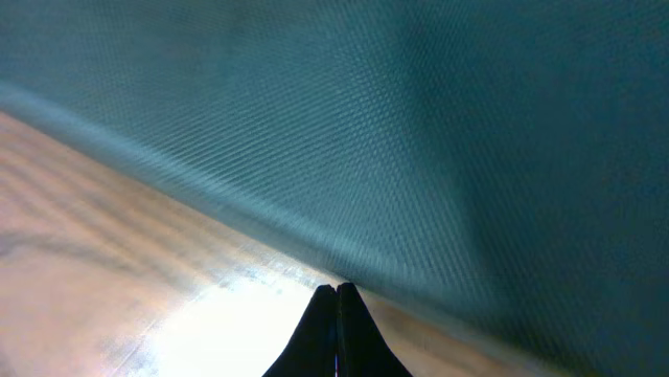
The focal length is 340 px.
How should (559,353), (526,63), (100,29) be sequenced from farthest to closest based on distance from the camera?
(100,29)
(526,63)
(559,353)

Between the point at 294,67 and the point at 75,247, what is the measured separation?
0.129 meters

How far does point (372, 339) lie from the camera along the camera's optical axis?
0.063 meters

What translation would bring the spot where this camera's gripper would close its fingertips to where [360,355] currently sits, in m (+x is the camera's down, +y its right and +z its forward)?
(-0.006, 0.005, -0.037)

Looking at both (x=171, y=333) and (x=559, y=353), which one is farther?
(x=171, y=333)

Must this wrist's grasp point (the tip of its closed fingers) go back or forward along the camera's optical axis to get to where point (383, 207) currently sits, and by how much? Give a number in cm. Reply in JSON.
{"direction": "forward", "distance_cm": 3.6}

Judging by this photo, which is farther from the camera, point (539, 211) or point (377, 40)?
point (377, 40)

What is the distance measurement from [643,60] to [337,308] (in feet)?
0.496

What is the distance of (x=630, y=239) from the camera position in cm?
11.9

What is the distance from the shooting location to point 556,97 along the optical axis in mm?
132

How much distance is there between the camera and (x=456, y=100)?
5.37 inches

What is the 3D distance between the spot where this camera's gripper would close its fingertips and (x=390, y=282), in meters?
0.039

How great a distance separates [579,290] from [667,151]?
6.2 cm

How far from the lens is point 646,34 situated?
131mm

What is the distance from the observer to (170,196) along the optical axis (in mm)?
151

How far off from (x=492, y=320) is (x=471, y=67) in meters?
0.098

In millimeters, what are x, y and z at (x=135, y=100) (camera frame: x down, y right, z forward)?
(-40, -89, 154)

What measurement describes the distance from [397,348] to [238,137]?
0.346 ft

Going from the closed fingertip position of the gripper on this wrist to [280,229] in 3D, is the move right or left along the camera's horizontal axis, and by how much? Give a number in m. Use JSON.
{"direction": "left", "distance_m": 0.020}

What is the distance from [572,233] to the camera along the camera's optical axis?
12.1cm

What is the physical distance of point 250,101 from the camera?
0.146 meters

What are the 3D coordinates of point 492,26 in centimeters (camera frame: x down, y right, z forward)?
(-6.7, 6.7, 14.0)

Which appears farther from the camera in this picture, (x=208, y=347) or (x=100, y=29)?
(x=100, y=29)

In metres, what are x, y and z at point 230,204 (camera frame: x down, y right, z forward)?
(0.007, -0.042, 0.140)

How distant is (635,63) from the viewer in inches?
5.13

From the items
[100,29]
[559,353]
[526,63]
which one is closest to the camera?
[559,353]

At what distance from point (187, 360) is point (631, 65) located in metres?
0.212
